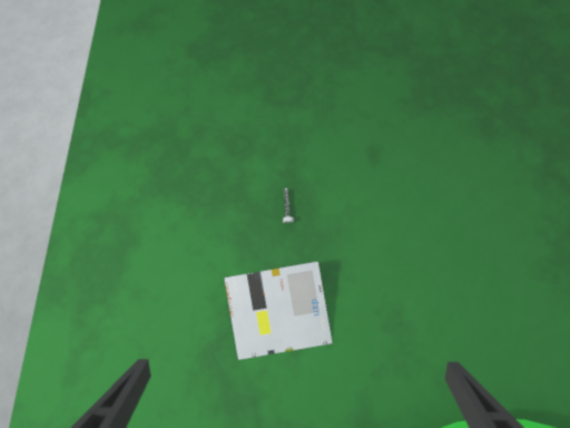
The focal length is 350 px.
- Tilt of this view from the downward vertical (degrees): 18
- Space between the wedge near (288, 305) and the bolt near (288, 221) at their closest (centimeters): 4.2
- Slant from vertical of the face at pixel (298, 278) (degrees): 72
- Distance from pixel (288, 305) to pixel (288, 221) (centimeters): 7.4
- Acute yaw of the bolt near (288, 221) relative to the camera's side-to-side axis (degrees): 87
